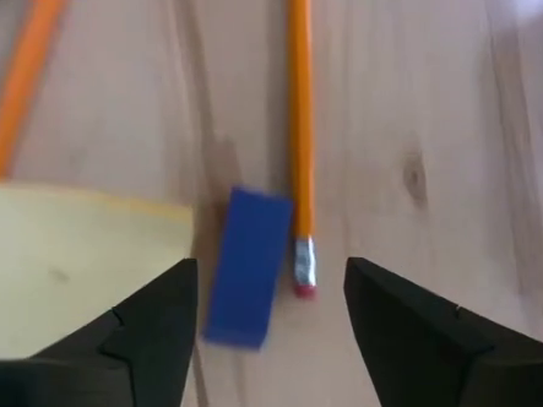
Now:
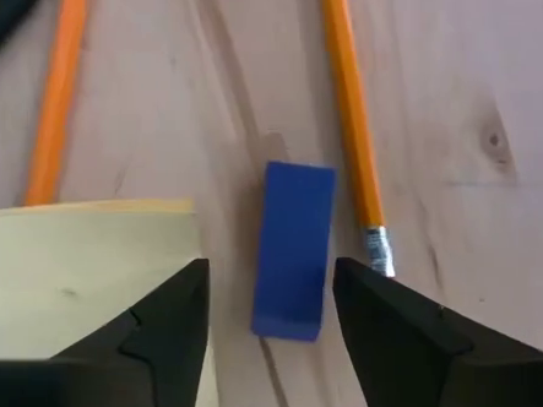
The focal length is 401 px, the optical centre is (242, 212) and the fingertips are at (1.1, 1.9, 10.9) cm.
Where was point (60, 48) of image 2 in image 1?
[35, 19]
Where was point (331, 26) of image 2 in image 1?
[294, 55]
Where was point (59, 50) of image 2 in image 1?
[33, 21]
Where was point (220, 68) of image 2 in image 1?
[187, 69]
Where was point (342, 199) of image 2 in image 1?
[289, 220]
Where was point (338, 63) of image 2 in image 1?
[296, 94]
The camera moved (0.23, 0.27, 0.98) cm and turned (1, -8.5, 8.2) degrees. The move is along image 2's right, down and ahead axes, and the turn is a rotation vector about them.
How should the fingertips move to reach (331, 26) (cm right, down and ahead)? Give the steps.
Match in image 1: (294, 55)
Lens distortion: small
Corrected for the turn = (294, 55) rotated by (-1, 8.5, -8.2) degrees = (332, 49)
Shift in y = 49 - 26 = 23 px
Pixels from centre = 49 - 212 = -163 px
Depth = (focal length · move down - pixels from centre · move ahead) / shift = (401 · 0.27 - (-163) · 0.98) / 23 = (108.27 - (-159.74)) / 23 = 268.01 / 23 = 11.7 cm
Right of the camera = (x - centre x) · depth / focal length = (331 - 242) · 11.7 / 401 = 2.6 cm
Down from the camera = (y - centre y) · depth / focal length = (26 - 212) · 11.7 / 401 = -5.4 cm
Offset = (right, down, depth) - fingertips = (2.6, -5.4, 11.7) - (1.1, 1.9, 10.9) = (1.5, -7.3, 0.8) cm
Would the fingertips close on that exact spot? no
